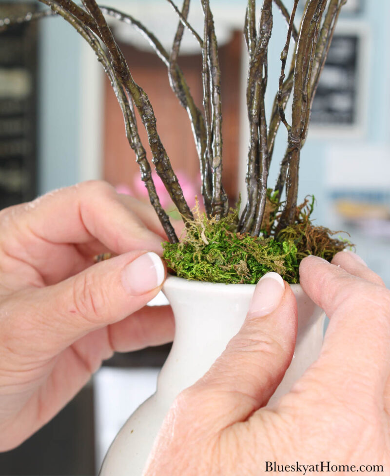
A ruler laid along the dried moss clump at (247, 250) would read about 8.0 centimeters.
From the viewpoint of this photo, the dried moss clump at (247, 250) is 29.4 centimeters away.
